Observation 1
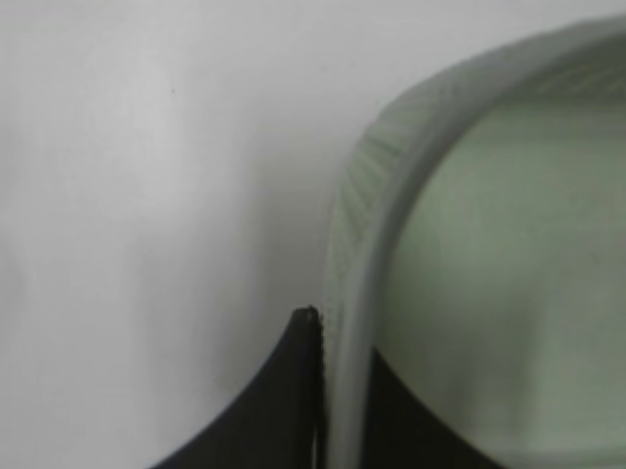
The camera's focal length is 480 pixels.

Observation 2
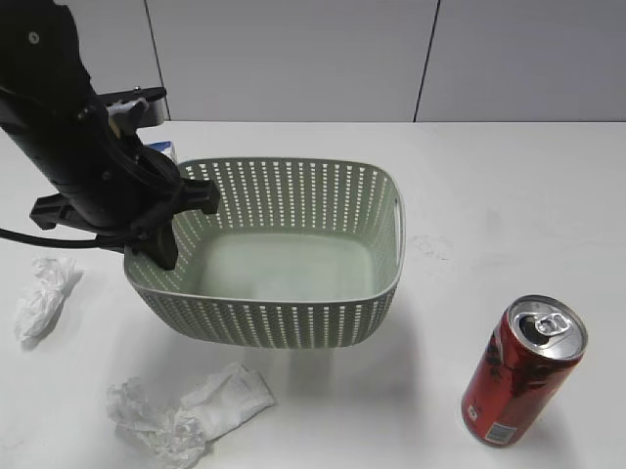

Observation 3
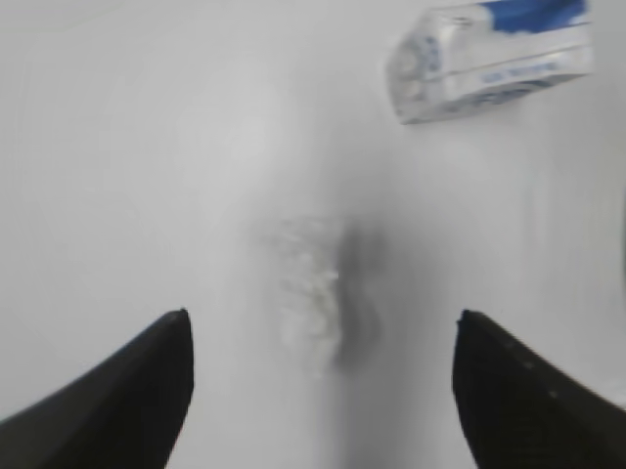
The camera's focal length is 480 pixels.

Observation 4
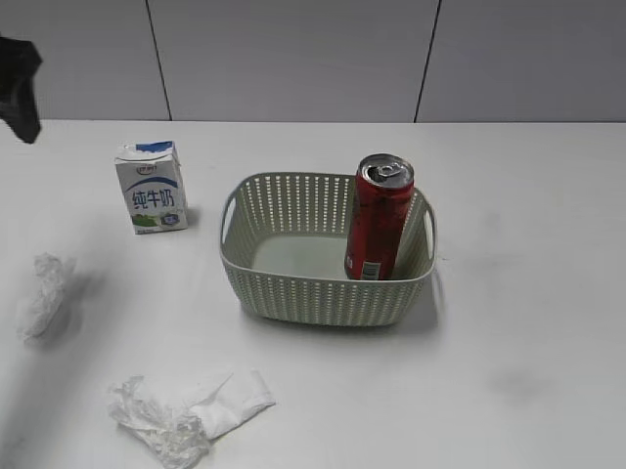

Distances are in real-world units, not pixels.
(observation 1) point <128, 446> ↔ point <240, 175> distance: 13.6 cm
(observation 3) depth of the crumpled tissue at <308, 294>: 31.4 cm
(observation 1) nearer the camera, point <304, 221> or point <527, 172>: point <527, 172>
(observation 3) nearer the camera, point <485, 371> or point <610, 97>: point <485, 371>
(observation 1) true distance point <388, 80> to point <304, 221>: 7.4 cm
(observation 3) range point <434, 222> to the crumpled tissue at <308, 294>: 9.5 cm
